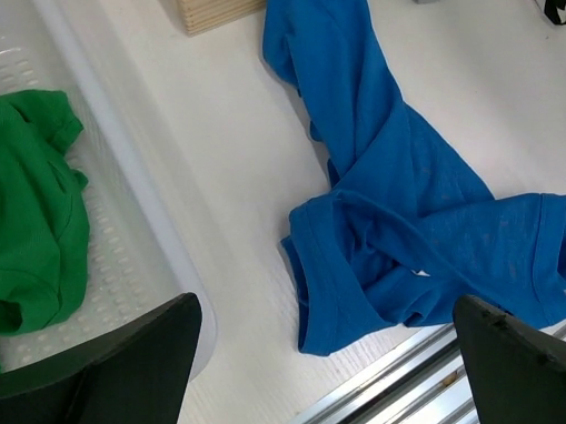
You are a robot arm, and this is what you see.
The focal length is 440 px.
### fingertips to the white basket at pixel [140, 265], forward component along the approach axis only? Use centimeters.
Around 14 cm.

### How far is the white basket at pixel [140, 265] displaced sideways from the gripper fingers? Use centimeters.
16 cm left.

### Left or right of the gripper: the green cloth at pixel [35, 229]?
Left.

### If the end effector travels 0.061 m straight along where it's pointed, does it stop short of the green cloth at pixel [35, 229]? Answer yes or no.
Yes.

